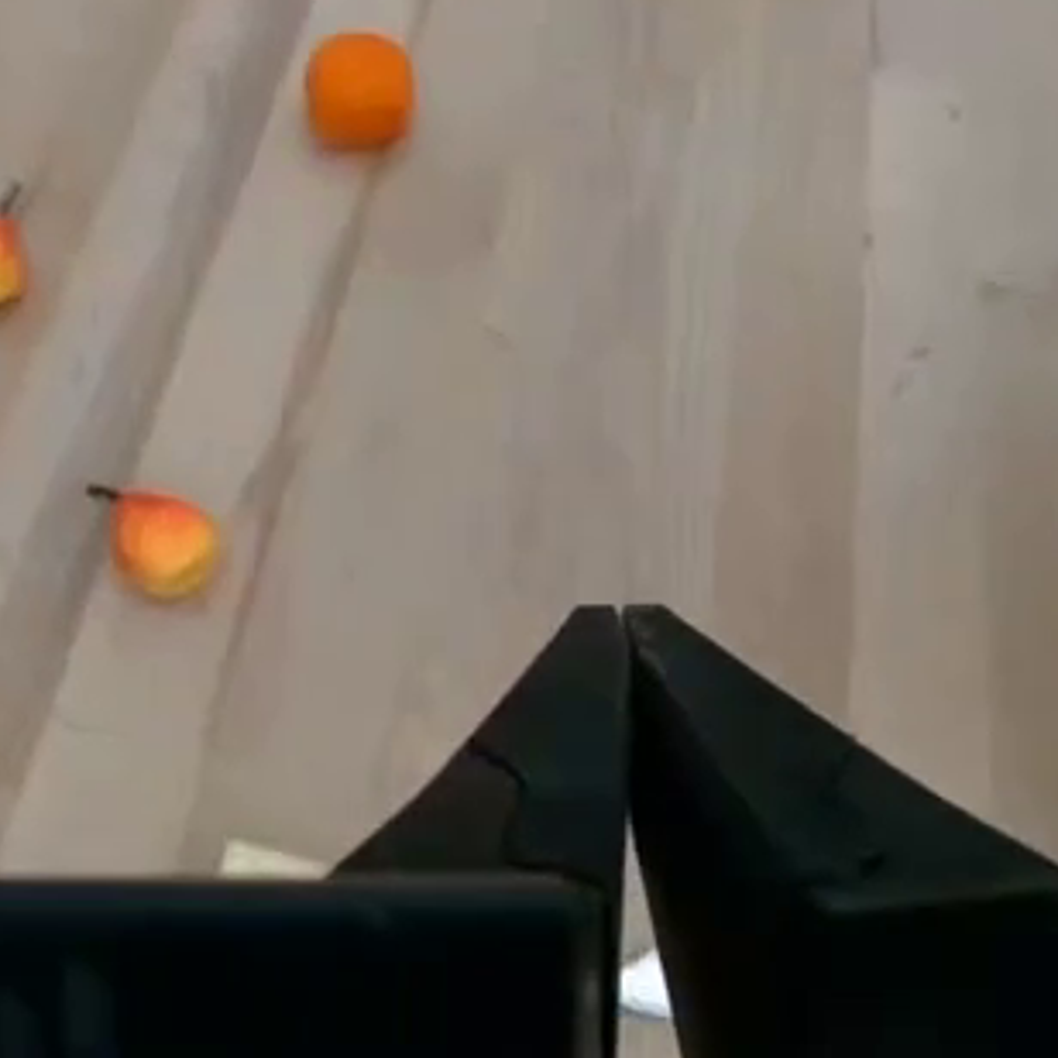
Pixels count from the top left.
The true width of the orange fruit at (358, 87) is 4 cm.
